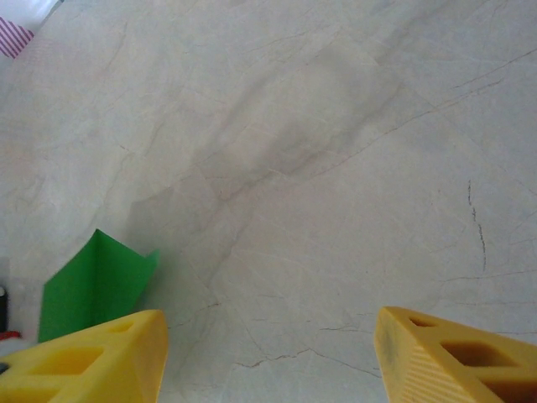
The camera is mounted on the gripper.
Question: Left/right offset of the green paper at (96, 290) with respect to the end effector?
Answer: Left: 156 mm

Question: How far ahead of the fingertips, along the approach axis, is the green paper?
Answer: 164 mm

